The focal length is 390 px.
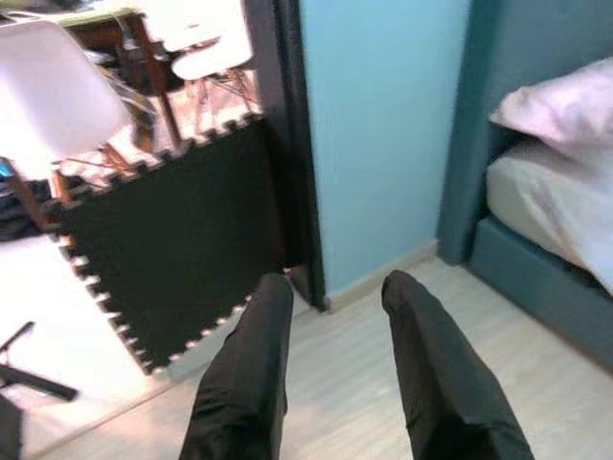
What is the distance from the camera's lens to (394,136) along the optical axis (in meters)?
0.90

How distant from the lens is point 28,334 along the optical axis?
3.762ft

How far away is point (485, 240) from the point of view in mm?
1046

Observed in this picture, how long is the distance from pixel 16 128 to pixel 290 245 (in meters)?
0.76

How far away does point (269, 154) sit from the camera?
0.92m

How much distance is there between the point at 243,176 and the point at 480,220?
636 millimetres

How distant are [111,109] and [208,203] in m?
0.48

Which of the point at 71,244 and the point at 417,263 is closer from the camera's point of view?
the point at 71,244

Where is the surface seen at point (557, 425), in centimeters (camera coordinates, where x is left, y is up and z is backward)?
(-54.5, -42.8, -84.5)

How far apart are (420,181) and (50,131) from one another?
3.224 feet

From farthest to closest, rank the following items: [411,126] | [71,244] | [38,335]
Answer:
[38,335]
[411,126]
[71,244]

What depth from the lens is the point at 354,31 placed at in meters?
0.70

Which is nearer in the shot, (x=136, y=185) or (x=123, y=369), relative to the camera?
(x=136, y=185)

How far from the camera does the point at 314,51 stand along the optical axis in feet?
2.27

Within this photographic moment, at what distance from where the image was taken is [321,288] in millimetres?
1072

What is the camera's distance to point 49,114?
1001 mm

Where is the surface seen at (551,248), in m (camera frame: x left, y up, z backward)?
(-0.548, -0.043, -0.874)

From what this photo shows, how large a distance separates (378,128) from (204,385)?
32.97 inches

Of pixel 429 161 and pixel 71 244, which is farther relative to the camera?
pixel 429 161

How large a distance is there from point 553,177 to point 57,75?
1.20m

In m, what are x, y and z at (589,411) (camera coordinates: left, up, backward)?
(-0.627, -0.405, -0.863)

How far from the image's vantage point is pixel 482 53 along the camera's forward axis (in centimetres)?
82.4

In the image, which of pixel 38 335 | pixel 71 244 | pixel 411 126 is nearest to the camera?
pixel 71 244
